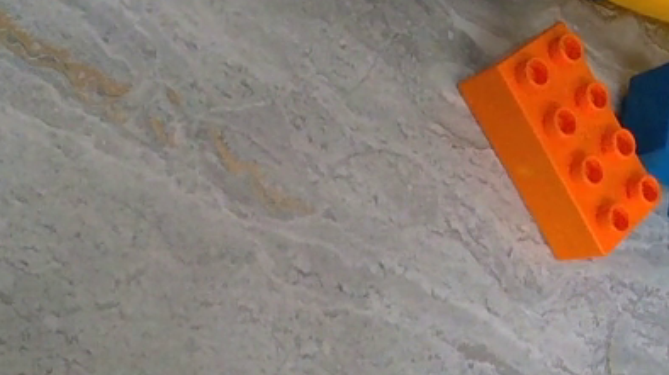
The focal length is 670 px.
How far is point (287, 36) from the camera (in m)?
0.178
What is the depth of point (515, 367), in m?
0.195
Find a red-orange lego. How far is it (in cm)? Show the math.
Pixel: (540, 107)
Endpoints: (513, 54), (620, 239)
Apparent span = √((620 − 513)² + (239 − 54)²) = 214 px
Real span ≈ 6.1 cm
Depth = focal length × real span ÷ apparent span = 670 × 6.1 ÷ 214 = 19.1 cm
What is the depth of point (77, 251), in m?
0.149
